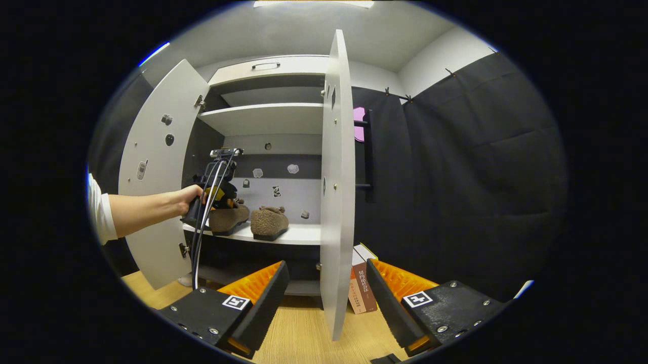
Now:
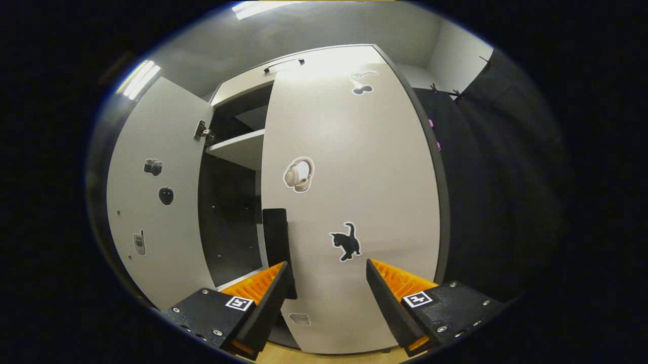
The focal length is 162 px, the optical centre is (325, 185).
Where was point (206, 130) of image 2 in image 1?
[202, 102]
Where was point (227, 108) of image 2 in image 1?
[218, 88]
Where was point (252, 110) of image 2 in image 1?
[234, 92]
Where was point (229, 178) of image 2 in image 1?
[207, 138]
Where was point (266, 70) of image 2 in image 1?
[254, 66]
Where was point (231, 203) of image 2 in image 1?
[204, 157]
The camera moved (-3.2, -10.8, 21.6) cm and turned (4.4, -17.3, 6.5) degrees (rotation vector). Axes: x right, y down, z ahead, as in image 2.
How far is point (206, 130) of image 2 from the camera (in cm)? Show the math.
In image 1: (202, 102)
Lens distortion: too large to triangulate
Depth ≈ 33.5 cm
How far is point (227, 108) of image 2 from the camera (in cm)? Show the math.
In image 1: (218, 88)
Lens distortion: too large to triangulate
Depth ≈ 38.2 cm
